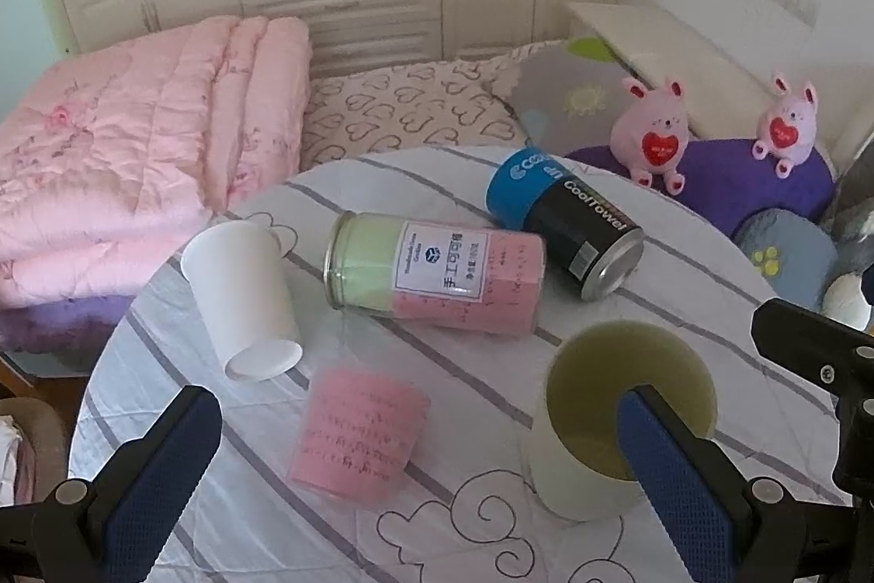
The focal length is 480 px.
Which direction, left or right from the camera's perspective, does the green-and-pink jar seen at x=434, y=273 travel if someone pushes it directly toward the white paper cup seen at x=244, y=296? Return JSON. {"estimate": "left"}
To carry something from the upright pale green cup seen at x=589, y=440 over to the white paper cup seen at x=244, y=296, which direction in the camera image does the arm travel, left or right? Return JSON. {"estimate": "left"}
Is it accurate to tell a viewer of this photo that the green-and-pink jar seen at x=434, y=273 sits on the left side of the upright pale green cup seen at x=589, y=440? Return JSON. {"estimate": "yes"}
